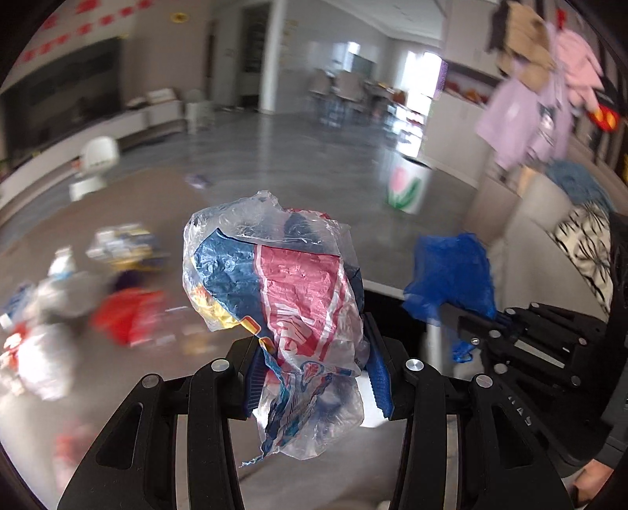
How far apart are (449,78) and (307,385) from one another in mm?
3164

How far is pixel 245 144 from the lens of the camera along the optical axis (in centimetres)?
197.5

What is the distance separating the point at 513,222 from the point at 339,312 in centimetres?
114.2

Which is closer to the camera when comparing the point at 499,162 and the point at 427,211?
the point at 499,162

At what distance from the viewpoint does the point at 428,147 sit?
2.199m

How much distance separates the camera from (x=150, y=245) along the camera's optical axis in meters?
0.239

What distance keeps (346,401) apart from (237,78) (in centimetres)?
509.8

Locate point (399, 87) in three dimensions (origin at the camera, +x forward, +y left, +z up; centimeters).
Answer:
(394.8, -181.3, 377.5)

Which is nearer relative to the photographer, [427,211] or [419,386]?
[419,386]

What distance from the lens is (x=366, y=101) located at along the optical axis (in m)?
3.224

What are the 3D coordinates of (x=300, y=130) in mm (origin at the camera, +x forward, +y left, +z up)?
(2619, 176, 1615)

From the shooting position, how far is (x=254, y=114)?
3368mm

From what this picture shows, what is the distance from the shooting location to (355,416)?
0.088 m

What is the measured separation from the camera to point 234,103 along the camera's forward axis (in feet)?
12.095

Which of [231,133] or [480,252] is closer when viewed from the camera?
[480,252]

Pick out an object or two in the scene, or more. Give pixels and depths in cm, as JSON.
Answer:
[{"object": "plastic bag", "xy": [275, 290], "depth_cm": 8.4}]

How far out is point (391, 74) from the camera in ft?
12.759

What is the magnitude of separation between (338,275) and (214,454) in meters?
0.068
